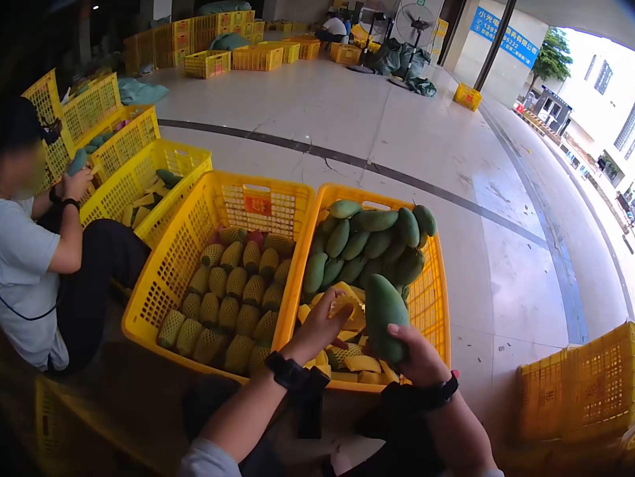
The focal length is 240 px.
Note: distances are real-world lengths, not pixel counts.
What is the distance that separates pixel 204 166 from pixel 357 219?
1.970 ft

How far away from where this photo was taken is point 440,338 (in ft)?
1.732

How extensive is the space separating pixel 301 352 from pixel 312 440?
1.702 feet

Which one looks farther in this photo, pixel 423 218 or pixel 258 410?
pixel 423 218

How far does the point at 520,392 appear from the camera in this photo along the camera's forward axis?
59.8 cm

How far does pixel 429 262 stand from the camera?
0.712 m

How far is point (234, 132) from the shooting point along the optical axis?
151.6 centimetres

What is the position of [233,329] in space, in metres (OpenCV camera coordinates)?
(-0.269, 0.283, 0.705)

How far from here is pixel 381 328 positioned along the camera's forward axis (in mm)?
296

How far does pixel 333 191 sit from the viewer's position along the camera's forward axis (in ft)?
2.630

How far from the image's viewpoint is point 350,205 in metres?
0.764

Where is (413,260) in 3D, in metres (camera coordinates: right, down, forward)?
(0.305, 0.071, 0.734)

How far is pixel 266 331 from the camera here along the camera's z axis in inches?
27.50

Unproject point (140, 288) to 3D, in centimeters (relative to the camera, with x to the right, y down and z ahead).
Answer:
(-46.1, 12.4, 50.1)

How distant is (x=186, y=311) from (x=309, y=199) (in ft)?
1.778

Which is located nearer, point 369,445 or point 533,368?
point 369,445

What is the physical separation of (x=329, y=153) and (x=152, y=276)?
3.934ft

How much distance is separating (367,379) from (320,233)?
488 mm

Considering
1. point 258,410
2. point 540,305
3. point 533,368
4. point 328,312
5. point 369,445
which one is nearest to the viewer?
point 258,410

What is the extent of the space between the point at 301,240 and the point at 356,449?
0.655 m

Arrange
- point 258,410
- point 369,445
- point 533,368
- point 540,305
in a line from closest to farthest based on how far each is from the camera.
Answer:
point 258,410 < point 369,445 < point 533,368 < point 540,305

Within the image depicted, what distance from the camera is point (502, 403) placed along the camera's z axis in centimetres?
60.4
